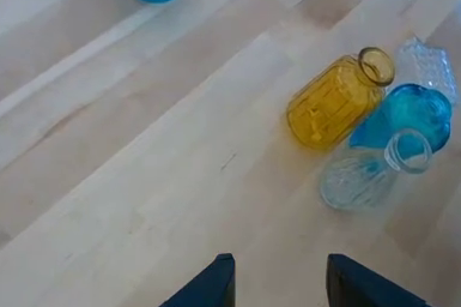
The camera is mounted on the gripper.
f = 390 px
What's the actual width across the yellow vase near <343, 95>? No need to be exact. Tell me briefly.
The estimated width of the yellow vase near <343, 95> is 0.05 m.
